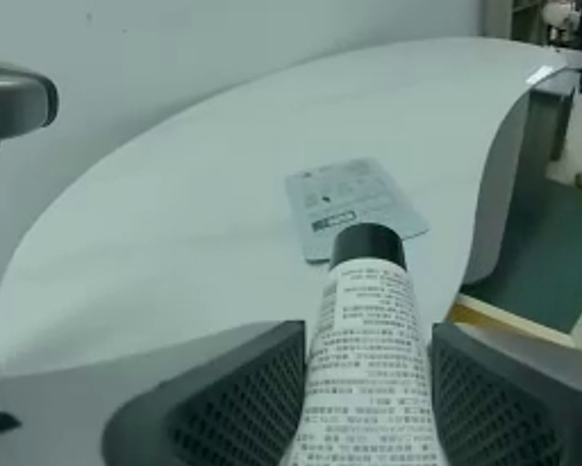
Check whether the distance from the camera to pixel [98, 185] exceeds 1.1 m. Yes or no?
no
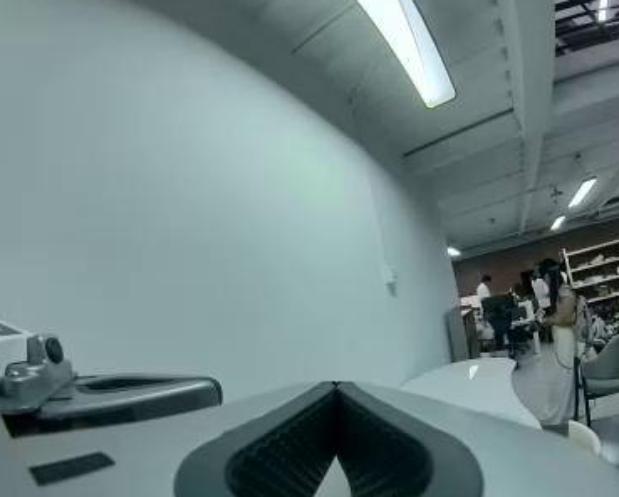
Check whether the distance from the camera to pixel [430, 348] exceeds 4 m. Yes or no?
no
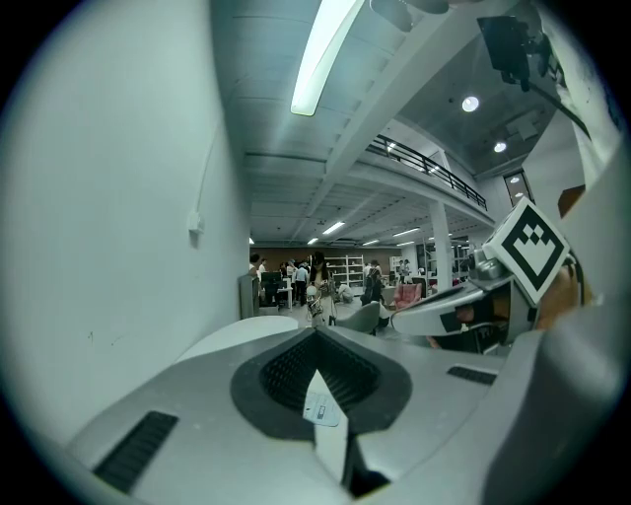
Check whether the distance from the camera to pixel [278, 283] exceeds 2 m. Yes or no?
yes
